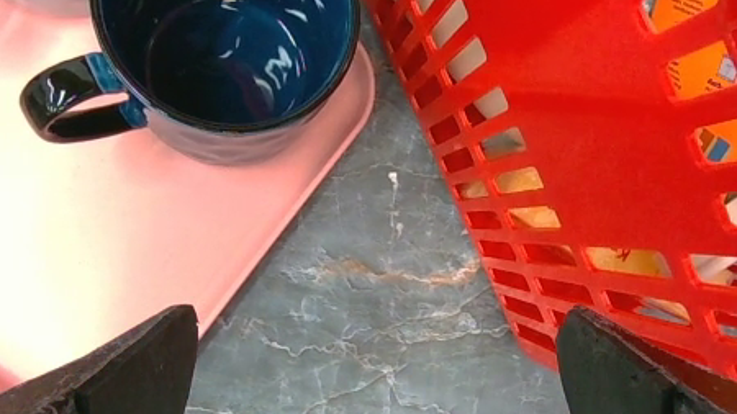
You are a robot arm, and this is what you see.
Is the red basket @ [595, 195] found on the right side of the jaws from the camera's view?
yes

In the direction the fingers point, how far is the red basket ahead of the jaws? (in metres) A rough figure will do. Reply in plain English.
Ignoring sideways offset, the red basket is ahead of the fingertips along the tool axis by 0.05m.

